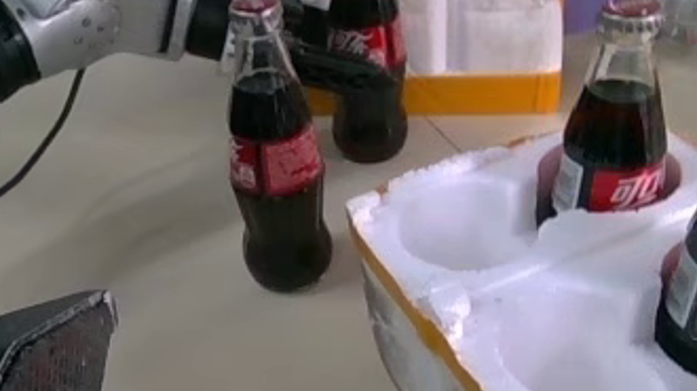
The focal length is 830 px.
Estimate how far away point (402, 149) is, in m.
0.610
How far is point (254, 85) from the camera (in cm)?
42.7
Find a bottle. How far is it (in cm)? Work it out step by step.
Location: (275, 149)
Opposite edges: (232, 146), (316, 138)
Size in the image = √((316 - 232)² + (146 - 138)²) = 84 px
Actual size ≈ 4.6 cm
Distance from the camera = focal length · actual size / size in the image = 830 · 4.6 / 84 = 45.5 cm
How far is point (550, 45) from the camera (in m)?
0.580
